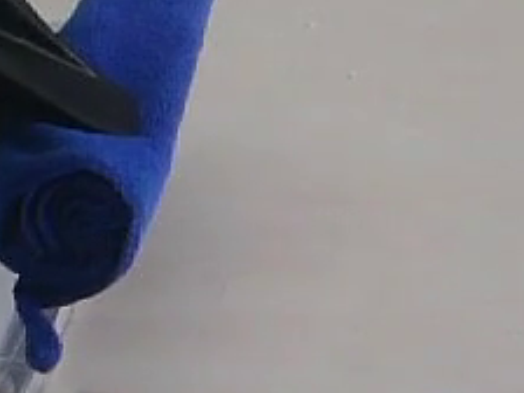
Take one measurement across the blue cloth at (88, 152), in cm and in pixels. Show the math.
Real size: about 4.7 cm
Endpoints: (15, 121), (164, 185)
Size in the image = sqrt((164 - 15)^2 + (185 - 121)^2) = 162 px
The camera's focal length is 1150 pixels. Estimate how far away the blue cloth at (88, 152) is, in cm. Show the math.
Depth = focal length * real size / size in the image = 1150 * 4.7 / 162 = 33.4 cm
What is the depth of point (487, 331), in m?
0.414
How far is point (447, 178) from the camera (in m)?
0.493
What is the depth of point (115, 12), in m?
0.404
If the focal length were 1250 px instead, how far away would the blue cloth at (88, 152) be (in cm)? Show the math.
Depth = focal length * real size / size in the image = 1250 * 4.7 / 162 = 36.3 cm
